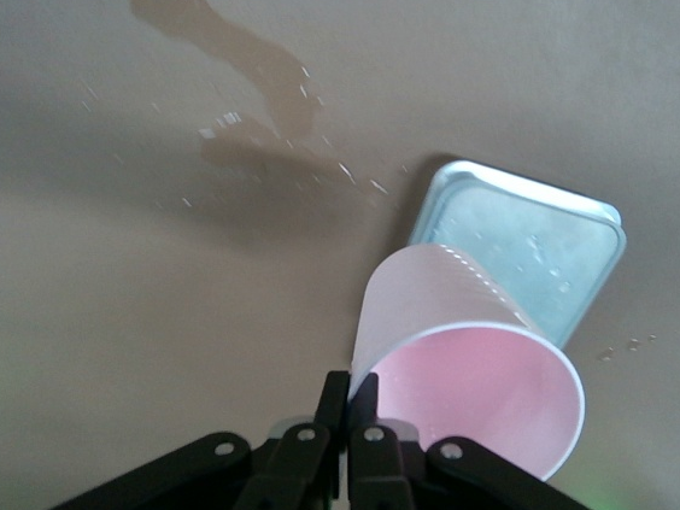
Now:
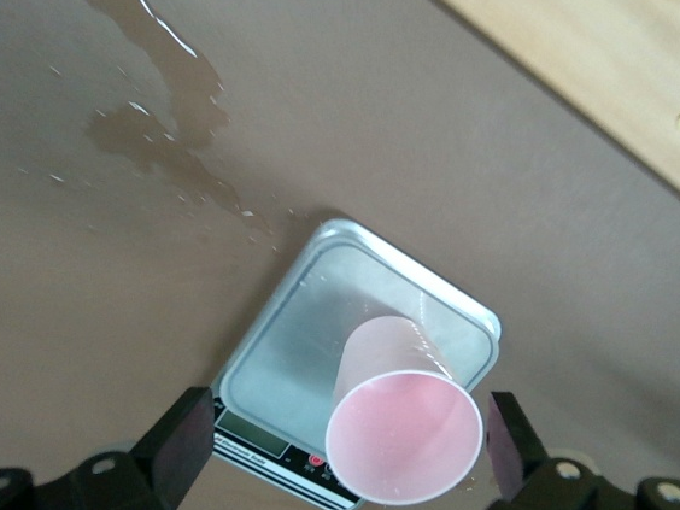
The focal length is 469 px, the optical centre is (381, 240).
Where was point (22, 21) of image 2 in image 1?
[115, 72]
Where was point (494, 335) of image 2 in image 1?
[616, 223]
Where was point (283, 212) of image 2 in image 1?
[394, 170]
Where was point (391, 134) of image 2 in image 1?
[477, 66]
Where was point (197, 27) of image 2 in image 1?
[268, 22]
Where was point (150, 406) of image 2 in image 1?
[322, 365]
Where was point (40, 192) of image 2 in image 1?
[179, 218]
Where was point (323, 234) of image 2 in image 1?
[440, 181]
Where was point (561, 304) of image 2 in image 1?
[671, 177]
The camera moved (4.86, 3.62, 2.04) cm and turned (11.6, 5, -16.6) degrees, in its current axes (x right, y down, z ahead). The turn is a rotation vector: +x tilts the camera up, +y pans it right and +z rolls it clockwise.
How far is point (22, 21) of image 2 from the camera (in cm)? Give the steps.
In image 1: (115, 72)
Lens distortion: small
Without the rotation = (115, 72) rotated by (-11.6, -5, 16.6) degrees = (125, 95)
Disparity in x = 125 - 22 = 103 px
Pixels from centre = 125 - 381 = -256 px
Depth = (focal length * move right - pixels from centre * move ahead) / disparity = (469 * 4.86 - (-256) * 2.04) / 103 = (2279.34 - (-522.24)) / 103 = 2801.58 / 103 = 27.2 cm
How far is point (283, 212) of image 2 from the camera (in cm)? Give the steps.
In image 1: (394, 170)
Lens distortion: small
Without the rotation = (394, 170) rotated by (-11.6, -5, 16.6) degrees = (359, 265)
Disparity in x = 359 - 283 = 76 px
Pixels from centre = 359 - 381 = -22 px
Depth = (focal length * move right - pixels from centre * move ahead) / disparity = (469 * 4.86 - (-22) * 2.04) / 76 = (2279.34 - (-44.88)) / 76 = 2324.22 / 76 = 30.6 cm
